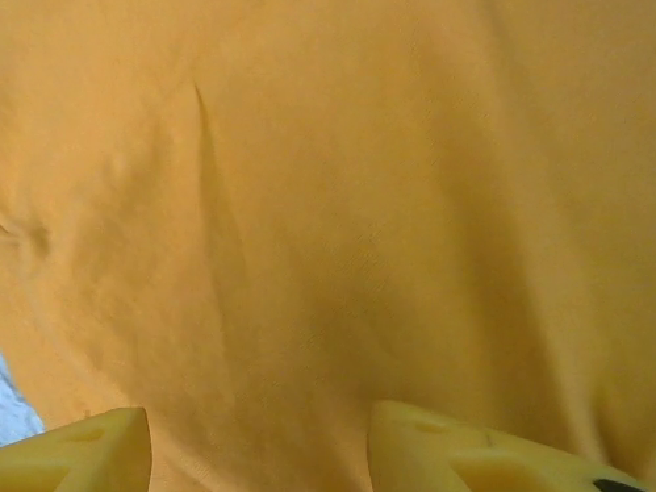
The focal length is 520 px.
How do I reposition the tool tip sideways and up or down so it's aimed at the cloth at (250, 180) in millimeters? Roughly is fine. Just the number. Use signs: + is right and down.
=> -2, -34
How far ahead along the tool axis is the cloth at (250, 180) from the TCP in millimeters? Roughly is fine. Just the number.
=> 38
